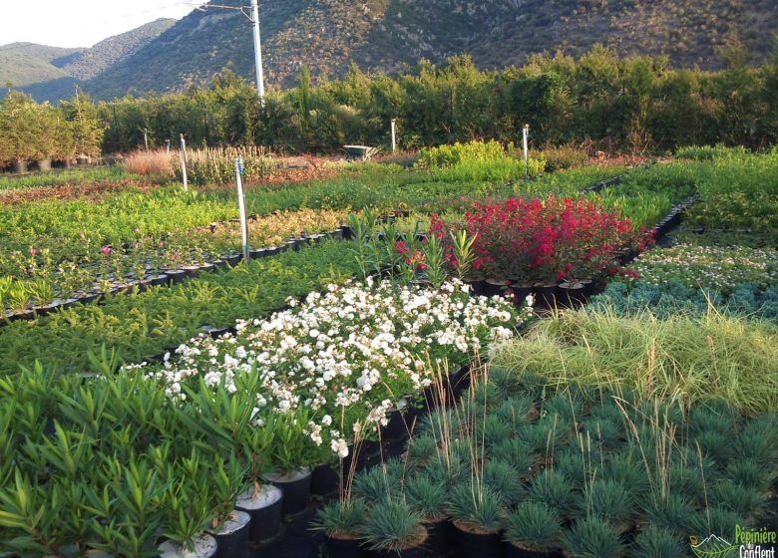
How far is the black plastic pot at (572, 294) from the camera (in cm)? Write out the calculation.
Edges: (558, 295), (585, 295)
Physical span ≈ 26.8 cm
Span in pixels = 585 − 558 = 27 px
Focal length ≈ 630 px
Depth = focal length × physical span / span in pixels = 630 × 26.8 / 27 = 625.3 cm
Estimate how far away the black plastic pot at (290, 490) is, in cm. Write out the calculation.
Edges: (264, 477), (311, 477)
Physical span ≈ 22.4 cm
Span in pixels = 311 − 264 = 47 px
Depth = focal length × physical span / span in pixels = 630 × 22.4 / 47 = 300.3 cm
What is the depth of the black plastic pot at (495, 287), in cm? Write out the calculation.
Edges: (485, 287), (508, 287)
Physical span ≈ 23.2 cm
Span in pixels = 508 − 485 = 23 px
Depth = focal length × physical span / span in pixels = 630 × 23.2 / 23 = 635.5 cm
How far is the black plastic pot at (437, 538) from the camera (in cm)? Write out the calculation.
Edges: (443, 519), (442, 557)
Physical span ≈ 16.5 cm
Span in pixels = √((443 − 442)² + (557 − 519)²) = 38 px
Depth = focal length × physical span / span in pixels = 630 × 16.5 / 38 = 273.6 cm
